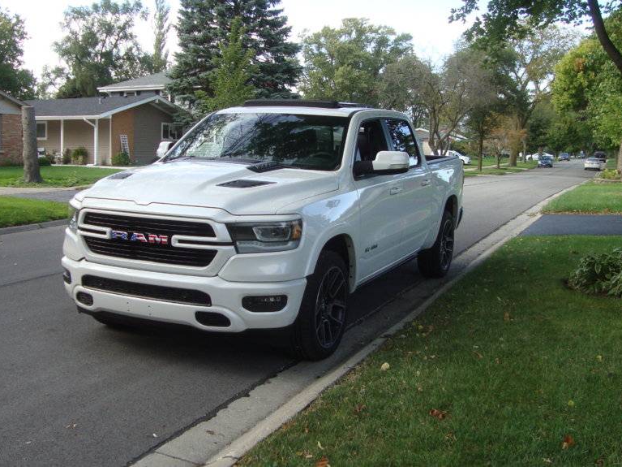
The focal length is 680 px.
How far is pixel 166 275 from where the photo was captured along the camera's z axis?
4.78 m

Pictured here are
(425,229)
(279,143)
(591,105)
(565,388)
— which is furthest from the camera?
(591,105)

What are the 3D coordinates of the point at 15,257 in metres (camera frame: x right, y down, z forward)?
(-4.24, 0.34, 9.71)

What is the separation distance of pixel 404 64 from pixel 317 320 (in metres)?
42.9

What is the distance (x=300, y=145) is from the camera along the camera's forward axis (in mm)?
6214

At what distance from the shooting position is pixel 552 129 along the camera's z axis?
243 feet

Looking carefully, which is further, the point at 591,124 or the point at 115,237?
the point at 591,124

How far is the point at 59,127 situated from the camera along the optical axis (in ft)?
133

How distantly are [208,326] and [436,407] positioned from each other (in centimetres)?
164

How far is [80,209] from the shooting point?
5189 millimetres

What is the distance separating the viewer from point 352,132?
6260mm

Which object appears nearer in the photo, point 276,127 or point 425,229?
point 276,127

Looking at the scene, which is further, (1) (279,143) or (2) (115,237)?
(1) (279,143)

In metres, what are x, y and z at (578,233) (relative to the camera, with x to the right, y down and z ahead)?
(5.08, 0.00, 13.12)

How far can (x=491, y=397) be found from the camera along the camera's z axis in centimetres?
435

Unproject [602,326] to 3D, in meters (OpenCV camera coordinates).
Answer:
(2.55, 0.81, 6.06)

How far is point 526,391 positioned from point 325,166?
252 cm

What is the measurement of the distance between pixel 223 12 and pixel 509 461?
36061 mm

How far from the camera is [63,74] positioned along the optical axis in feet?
258

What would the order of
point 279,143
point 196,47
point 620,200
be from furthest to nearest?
1. point 196,47
2. point 620,200
3. point 279,143

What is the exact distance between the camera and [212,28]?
122ft

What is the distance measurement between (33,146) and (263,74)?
16499 mm

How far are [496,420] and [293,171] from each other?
8.65ft
